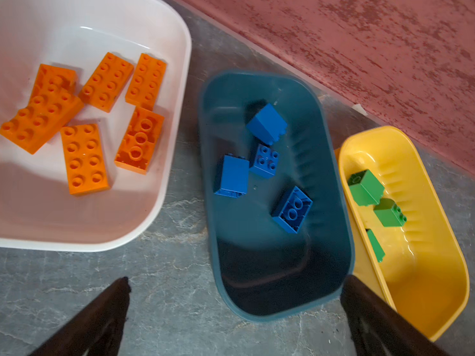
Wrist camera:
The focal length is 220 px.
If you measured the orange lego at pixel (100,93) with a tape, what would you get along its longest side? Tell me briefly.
The longest visible dimension of the orange lego at pixel (100,93) is 6 cm.
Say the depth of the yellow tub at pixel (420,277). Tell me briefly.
The distance between the lens and the yellow tub at pixel (420,277) is 34 cm.
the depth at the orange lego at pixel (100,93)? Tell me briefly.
The distance between the lens and the orange lego at pixel (100,93) is 24 cm.
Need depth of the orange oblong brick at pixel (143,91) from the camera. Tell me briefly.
The camera is separated from the orange oblong brick at pixel (143,91) by 26 cm.
